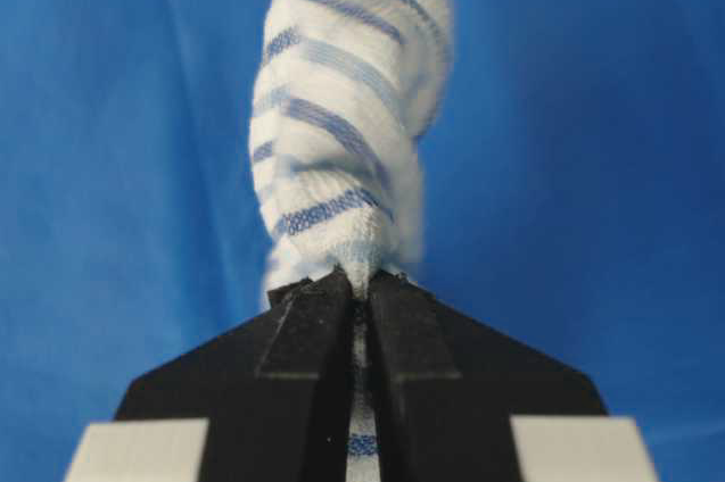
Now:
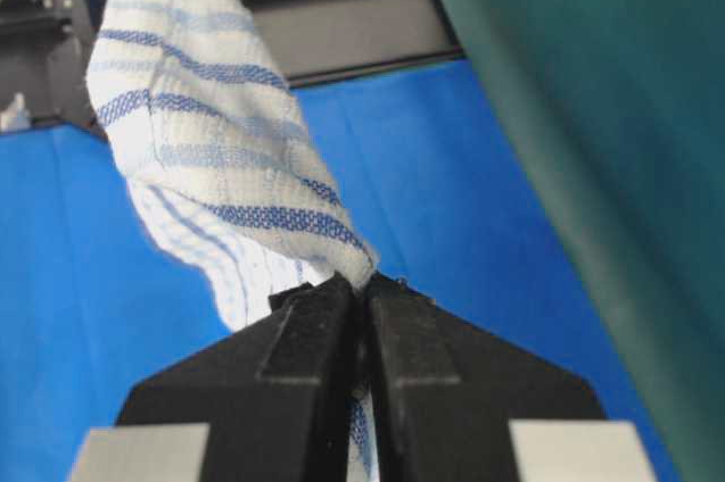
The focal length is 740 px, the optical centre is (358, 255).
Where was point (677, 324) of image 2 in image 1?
out of view
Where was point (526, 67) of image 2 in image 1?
out of view
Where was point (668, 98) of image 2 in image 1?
out of view
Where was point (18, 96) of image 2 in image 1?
out of view
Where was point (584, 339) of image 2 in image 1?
out of view
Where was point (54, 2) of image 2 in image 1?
out of view
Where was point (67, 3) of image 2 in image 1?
out of view
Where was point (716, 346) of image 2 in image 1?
out of view
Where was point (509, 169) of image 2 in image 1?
out of view
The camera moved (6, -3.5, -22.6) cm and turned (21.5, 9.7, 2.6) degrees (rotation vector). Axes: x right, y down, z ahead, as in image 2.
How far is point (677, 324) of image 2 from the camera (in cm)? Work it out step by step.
Same point in image 1: out of view, so can't triangulate
Estimated depth ≈ 58.2 cm
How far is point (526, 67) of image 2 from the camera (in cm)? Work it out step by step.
Same point in image 1: out of view, so can't triangulate
Estimated depth ≈ 72.6 cm
